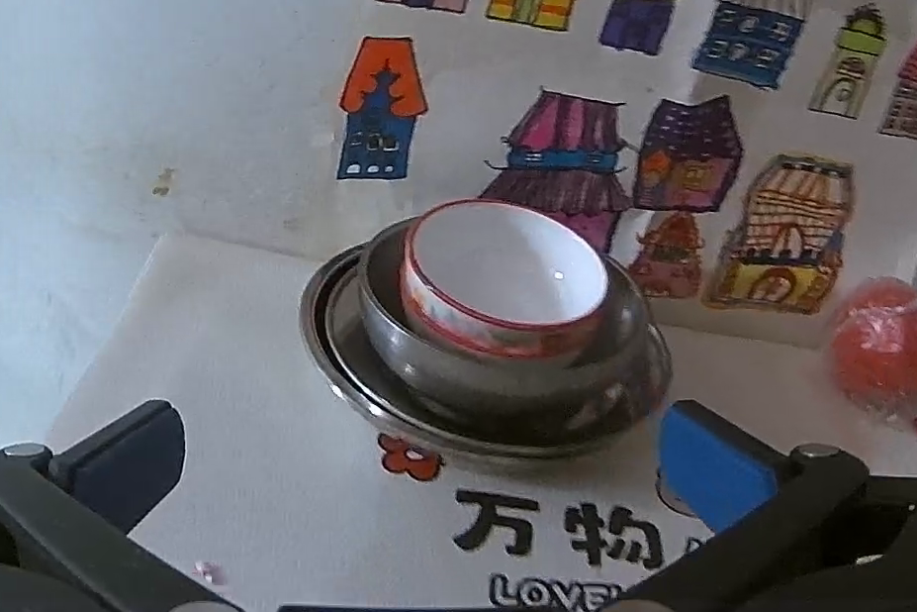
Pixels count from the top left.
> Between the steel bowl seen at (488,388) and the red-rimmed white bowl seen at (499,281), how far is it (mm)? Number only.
50
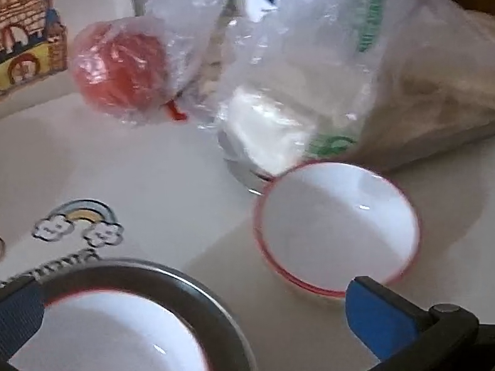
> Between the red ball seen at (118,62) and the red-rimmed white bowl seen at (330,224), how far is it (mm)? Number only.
177
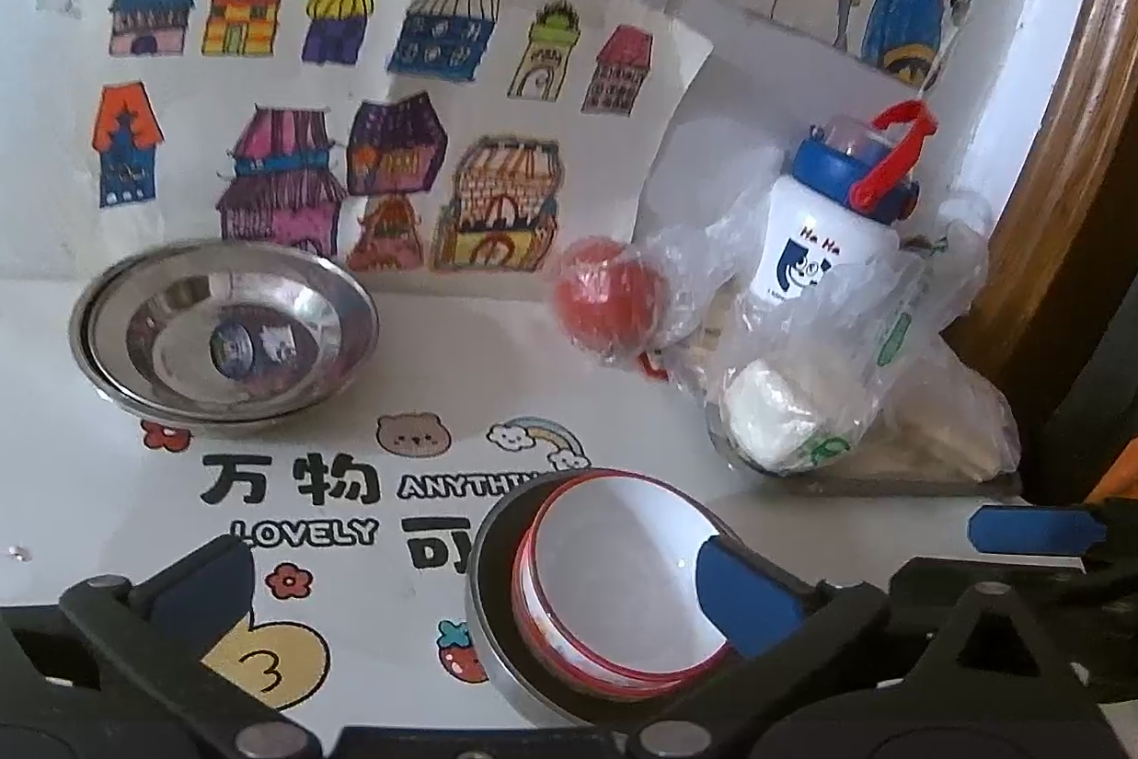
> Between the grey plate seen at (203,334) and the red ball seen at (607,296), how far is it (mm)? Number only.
242
